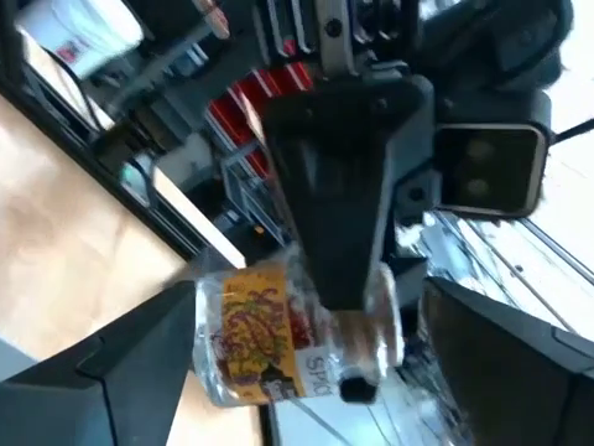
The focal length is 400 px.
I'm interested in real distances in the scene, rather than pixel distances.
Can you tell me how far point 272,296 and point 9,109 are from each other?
482 millimetres

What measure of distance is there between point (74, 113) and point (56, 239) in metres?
0.214

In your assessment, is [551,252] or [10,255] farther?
[551,252]

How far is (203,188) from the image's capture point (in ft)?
7.600

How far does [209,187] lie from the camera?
230.0cm

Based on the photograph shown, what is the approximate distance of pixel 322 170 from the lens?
0.137 metres

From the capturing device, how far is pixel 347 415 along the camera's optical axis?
3.479m

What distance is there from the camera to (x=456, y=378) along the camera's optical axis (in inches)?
3.42

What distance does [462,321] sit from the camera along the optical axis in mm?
85

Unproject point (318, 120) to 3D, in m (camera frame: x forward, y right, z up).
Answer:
(0.137, 0.007, 0.035)

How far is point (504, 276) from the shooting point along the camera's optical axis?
452.0 centimetres

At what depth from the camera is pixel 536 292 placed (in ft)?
14.190

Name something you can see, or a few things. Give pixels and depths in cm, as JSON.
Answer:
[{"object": "yellow label", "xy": [264, 328], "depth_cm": 11.0}]

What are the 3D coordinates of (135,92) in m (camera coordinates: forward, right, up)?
(0.475, -0.198, 0.160)

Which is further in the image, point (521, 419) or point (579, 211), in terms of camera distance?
point (579, 211)

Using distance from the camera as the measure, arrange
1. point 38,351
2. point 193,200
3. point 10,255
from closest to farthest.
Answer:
point 38,351
point 10,255
point 193,200

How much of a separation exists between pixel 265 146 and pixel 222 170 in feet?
7.741

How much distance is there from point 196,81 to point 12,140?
21.6 cm
